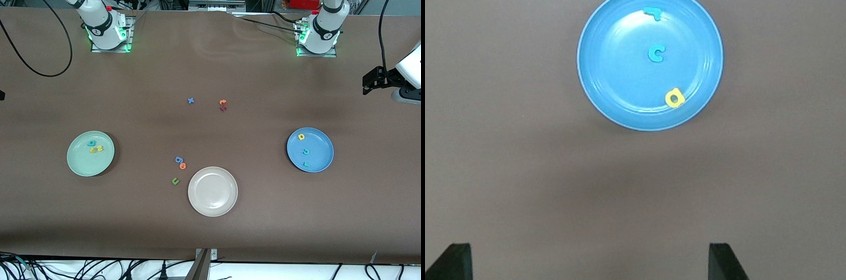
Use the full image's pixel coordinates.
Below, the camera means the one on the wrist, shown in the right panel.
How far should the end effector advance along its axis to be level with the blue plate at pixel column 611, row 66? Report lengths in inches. 16.1 in
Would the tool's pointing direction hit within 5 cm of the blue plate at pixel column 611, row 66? nope
